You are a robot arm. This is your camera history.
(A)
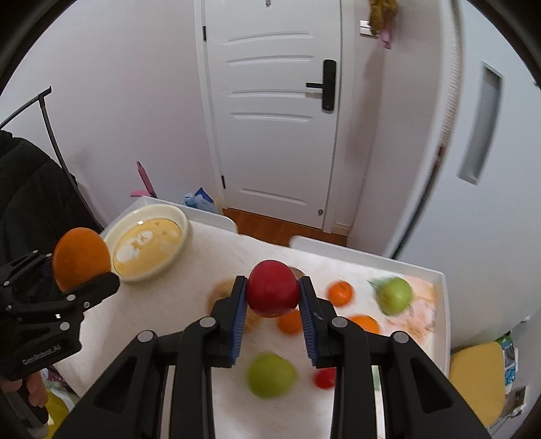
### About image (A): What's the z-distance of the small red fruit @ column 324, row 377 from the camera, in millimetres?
183 mm

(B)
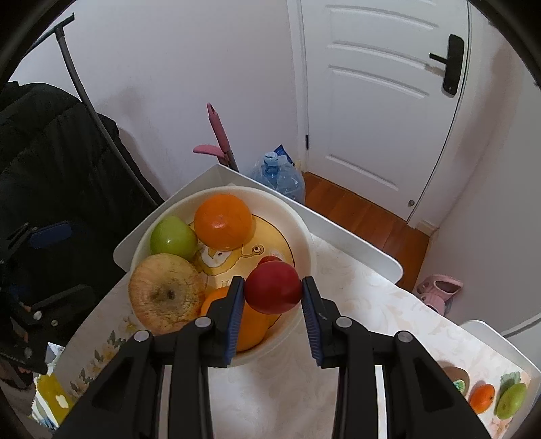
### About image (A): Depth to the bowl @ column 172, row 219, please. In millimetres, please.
402 mm

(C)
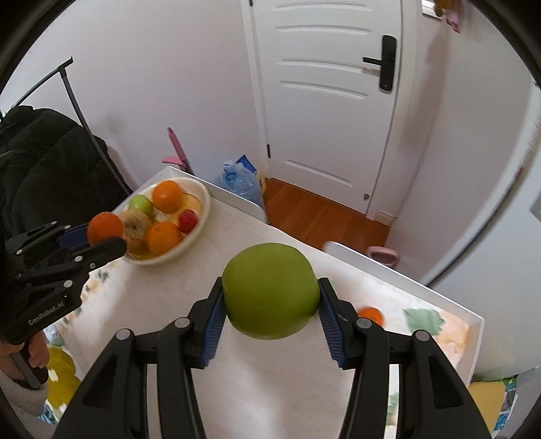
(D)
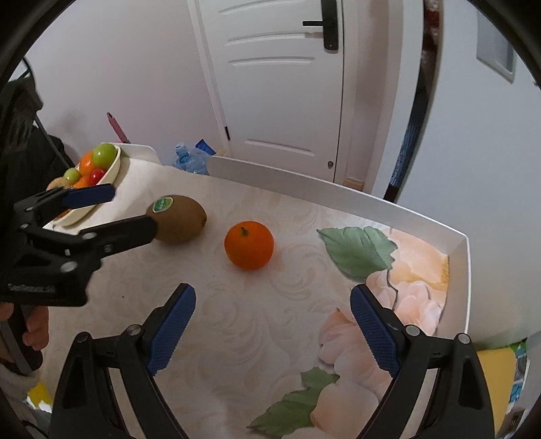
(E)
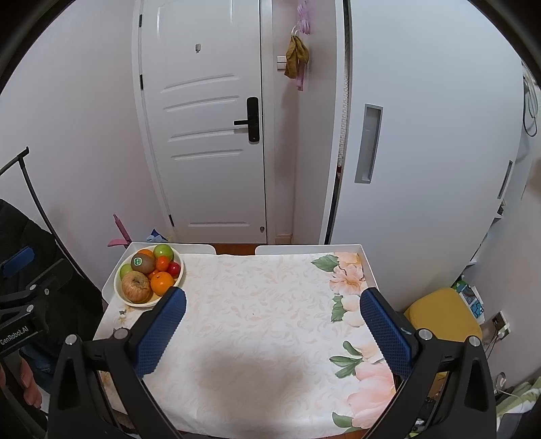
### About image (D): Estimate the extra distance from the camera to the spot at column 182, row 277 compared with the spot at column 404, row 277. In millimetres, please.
25 mm

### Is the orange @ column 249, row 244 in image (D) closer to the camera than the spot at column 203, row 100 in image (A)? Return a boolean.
true

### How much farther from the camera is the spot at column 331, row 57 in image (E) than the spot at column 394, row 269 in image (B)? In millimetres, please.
152 mm

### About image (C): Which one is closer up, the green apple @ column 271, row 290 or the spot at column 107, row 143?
the green apple @ column 271, row 290

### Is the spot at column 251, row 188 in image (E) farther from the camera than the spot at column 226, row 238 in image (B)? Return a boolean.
true

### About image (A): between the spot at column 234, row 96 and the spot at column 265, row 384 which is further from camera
the spot at column 234, row 96

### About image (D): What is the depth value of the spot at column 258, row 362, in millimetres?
122 mm

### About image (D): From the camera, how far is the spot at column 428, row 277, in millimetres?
133 mm

